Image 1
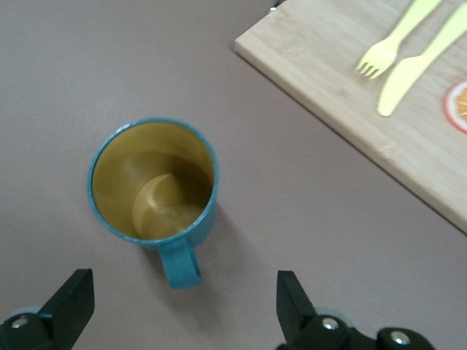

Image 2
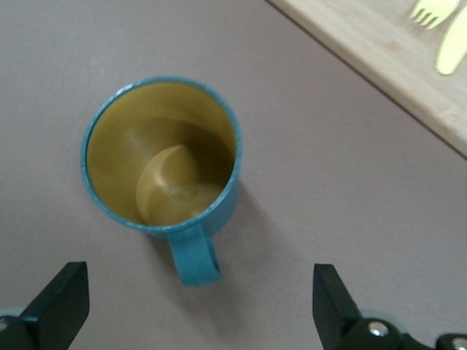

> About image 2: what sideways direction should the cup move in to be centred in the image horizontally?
Right.
